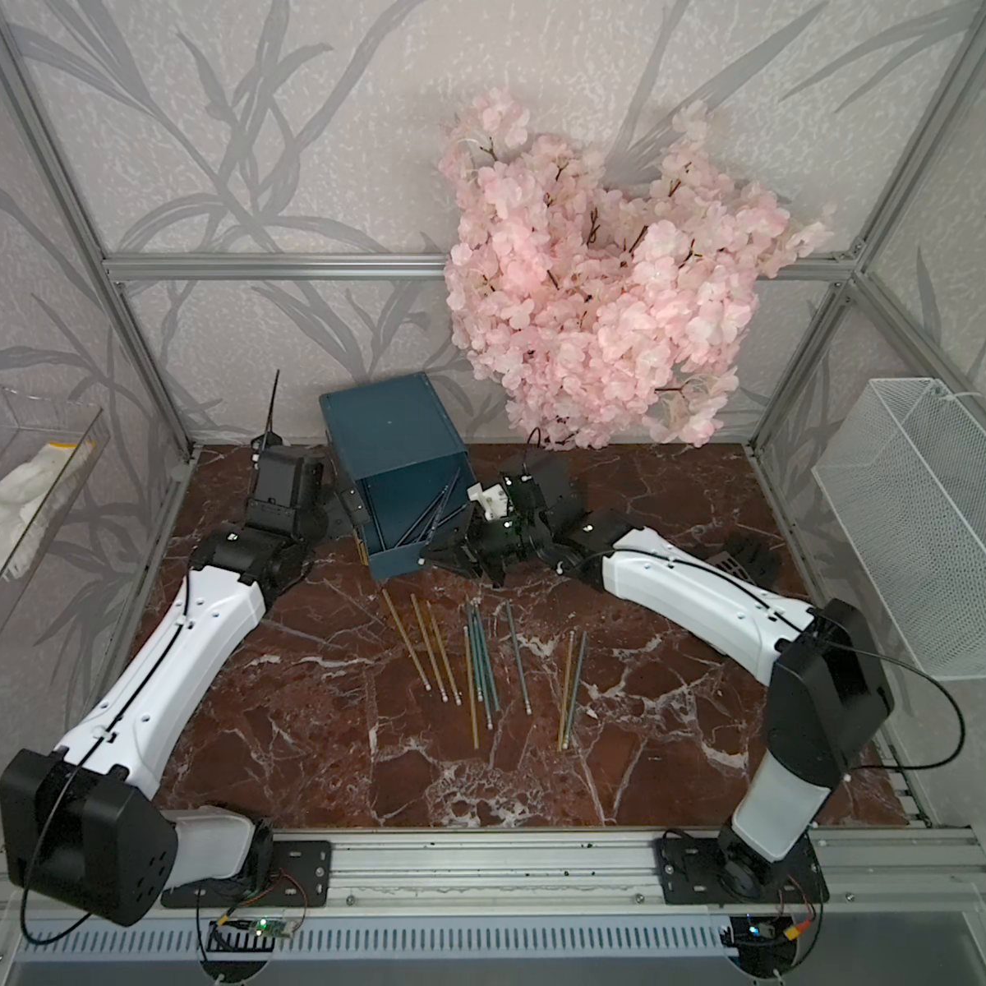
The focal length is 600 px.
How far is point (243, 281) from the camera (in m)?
1.00
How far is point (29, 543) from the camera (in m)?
0.65
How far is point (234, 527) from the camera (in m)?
0.57
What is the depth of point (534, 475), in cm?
64.5
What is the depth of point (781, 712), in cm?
47.7
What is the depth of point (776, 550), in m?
1.07
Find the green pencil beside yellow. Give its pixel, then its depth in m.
(568, 733), 0.860 m
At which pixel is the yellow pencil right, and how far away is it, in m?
(572, 635), 0.960 m
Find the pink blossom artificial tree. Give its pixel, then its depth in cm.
(597, 317), 63.5 cm
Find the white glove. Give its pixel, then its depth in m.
(11, 519), 0.690 m
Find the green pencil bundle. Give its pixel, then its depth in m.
(481, 651), 0.937 m
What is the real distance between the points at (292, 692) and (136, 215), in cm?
75.5
